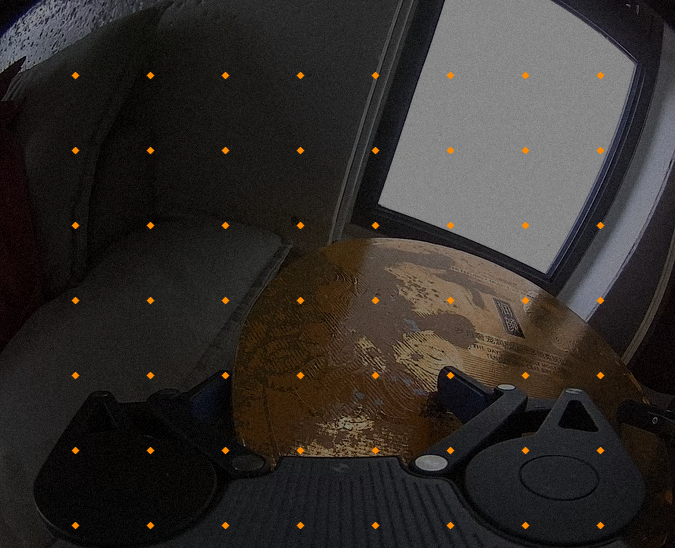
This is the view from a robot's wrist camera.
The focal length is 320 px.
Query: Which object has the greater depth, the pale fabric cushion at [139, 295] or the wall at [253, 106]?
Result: The wall
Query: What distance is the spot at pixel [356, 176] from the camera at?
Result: ~47.0 cm
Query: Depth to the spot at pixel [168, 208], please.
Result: ~49.6 cm
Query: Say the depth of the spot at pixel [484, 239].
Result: ~58.4 cm
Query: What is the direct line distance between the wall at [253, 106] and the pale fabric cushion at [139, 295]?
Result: ~31.7 cm
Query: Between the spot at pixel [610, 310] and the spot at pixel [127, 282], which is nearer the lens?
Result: The spot at pixel [127, 282]
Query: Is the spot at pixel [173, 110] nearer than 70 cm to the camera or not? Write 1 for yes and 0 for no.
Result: 1
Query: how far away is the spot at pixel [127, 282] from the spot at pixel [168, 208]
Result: ~26.8 cm
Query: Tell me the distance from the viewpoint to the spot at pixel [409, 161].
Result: ~53.2 cm
